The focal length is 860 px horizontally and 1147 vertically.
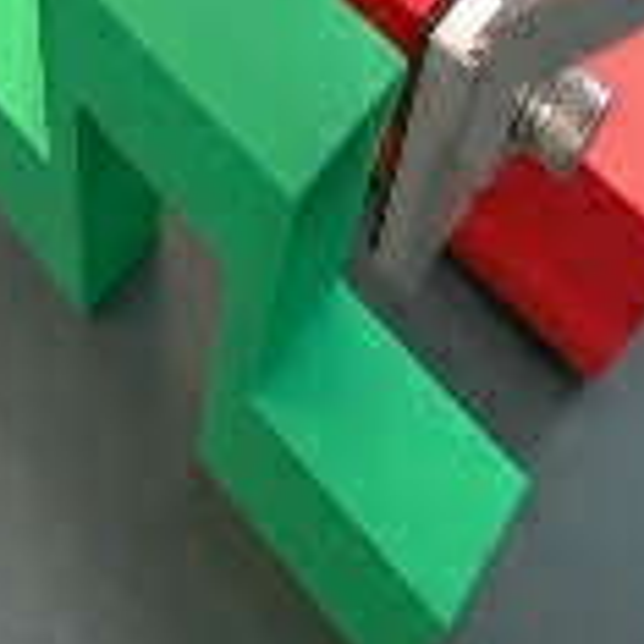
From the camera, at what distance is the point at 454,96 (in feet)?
0.374

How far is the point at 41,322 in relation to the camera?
8.72 inches

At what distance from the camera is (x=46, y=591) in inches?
7.83

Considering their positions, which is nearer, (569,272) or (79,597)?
(79,597)

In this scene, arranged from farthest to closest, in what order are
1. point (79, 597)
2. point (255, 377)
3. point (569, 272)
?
1. point (569, 272)
2. point (79, 597)
3. point (255, 377)

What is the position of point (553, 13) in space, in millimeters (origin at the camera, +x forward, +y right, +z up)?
(102, 26, 27)

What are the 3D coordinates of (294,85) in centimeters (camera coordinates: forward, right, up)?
(13.9, -0.5, 2.9)

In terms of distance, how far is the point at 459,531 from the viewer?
7.00 inches

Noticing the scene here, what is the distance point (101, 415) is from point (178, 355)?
0.078 feet

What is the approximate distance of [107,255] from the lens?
21.6 centimetres

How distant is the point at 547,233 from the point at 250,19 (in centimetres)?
10.7

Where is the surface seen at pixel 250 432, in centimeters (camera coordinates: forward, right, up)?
(18.7, -1.6, -1.8)

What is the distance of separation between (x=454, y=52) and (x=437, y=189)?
20mm

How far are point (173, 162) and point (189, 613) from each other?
0.298ft

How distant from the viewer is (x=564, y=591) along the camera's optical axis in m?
0.227

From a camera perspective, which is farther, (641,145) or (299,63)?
(641,145)

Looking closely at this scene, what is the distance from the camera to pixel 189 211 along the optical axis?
155 millimetres

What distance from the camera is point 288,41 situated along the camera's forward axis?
5.59 inches

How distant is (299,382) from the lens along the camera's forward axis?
0.182 metres

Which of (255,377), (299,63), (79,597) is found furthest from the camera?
(79,597)

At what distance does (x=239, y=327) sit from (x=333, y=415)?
0.089ft

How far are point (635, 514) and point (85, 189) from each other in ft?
0.499
